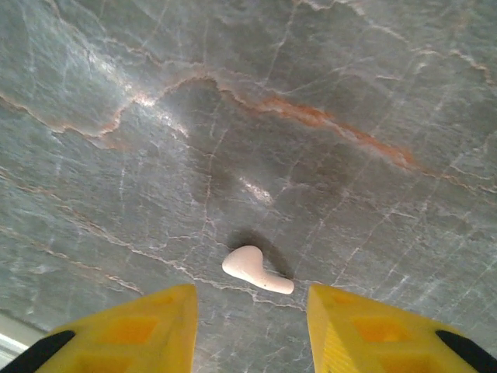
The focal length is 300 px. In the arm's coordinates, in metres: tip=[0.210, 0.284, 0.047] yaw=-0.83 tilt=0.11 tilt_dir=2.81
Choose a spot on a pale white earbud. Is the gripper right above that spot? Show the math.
Pale white earbud: at (242, 264)
Where the gripper would land: (260, 236)
Gap right in the image ≈ -0.005 m
Gap up in the image ≈ -0.006 m
Image right, in the arm's axes = (cos(yaw), sin(yaw)) = (cos(-0.83), sin(-0.83)) = (0.675, -0.738)
Image up, in the arm's axes = (-sin(yaw), cos(yaw)) = (0.738, 0.675)
Move = gap right × image right + gap up × image up = -0.005 × (0.675, -0.738) + (-0.006) × (0.738, 0.675) = (-0.008, 0.000) m
Goal = tip + move = (0.210, 0.284) + (-0.008, 0.000) = (0.202, 0.284) m
Length of the move = √((-0.008)² + 0.000²) = 0.008 m
Lined up (within 0.02 m)? 0.008 < 0.02, so yes
